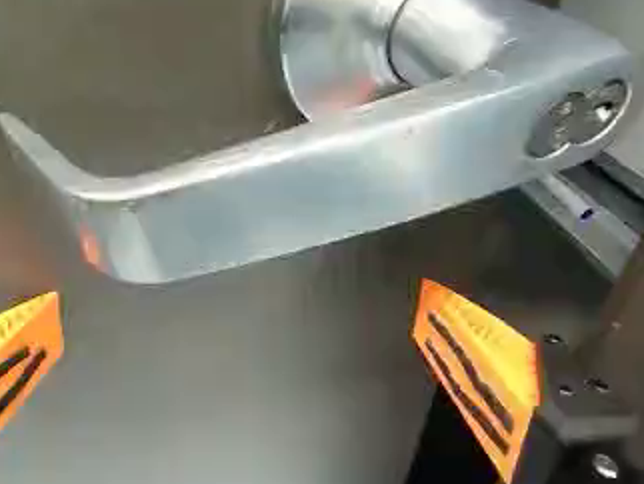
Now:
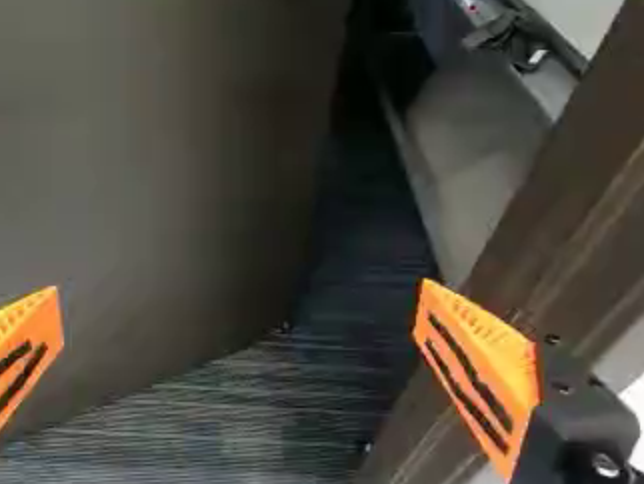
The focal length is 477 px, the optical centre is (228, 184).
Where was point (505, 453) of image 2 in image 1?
on the gripper
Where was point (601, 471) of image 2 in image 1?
on the gripper
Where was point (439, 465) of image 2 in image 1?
out of view
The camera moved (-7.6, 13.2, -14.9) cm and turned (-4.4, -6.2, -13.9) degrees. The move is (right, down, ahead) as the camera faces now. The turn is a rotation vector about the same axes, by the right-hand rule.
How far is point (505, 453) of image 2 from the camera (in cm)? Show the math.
Match in image 1: it moves with the camera, so can't triangulate
Depth by eye ~ 12.5 cm
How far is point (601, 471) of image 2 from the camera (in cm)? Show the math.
Match in image 1: it moves with the camera, so can't triangulate
Depth by eye ~ 10.1 cm
